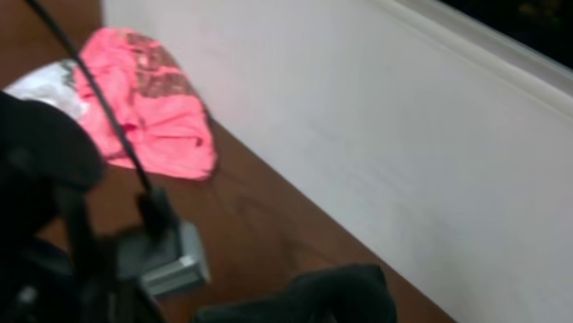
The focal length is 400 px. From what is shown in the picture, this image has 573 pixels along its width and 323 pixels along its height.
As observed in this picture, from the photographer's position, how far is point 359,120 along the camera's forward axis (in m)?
0.58

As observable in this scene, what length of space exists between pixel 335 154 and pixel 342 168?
0.03 meters

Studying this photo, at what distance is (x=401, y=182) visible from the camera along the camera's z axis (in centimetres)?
57.2

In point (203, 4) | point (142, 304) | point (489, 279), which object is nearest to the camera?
point (142, 304)

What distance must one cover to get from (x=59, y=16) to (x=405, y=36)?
77.7cm

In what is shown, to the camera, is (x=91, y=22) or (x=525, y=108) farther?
(x=91, y=22)

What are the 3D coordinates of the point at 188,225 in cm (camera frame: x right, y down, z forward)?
(-6.7, 4.4, 27.3)

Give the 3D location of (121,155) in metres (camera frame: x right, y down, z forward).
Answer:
(-0.276, -0.008, 0.674)

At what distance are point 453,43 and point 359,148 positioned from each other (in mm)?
204

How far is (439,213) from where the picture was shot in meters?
0.55

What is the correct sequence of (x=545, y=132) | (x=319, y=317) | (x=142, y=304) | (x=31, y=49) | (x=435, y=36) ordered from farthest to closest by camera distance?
1. (x=31, y=49)
2. (x=435, y=36)
3. (x=545, y=132)
4. (x=142, y=304)
5. (x=319, y=317)

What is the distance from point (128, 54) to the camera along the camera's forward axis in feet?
2.65

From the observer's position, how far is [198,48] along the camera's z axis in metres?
0.77

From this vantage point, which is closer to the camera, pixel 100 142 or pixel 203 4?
pixel 100 142

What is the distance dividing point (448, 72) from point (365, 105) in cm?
12.7

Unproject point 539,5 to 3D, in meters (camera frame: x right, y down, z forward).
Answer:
(0.317, -0.195, 0.492)

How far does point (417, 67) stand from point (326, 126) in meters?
0.18

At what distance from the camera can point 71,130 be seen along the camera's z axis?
231 mm

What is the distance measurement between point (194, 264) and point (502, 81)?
14.80 inches

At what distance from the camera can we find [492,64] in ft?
1.41

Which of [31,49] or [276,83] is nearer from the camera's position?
[276,83]

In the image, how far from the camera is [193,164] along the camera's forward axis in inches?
27.28

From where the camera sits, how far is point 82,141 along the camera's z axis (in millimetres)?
234
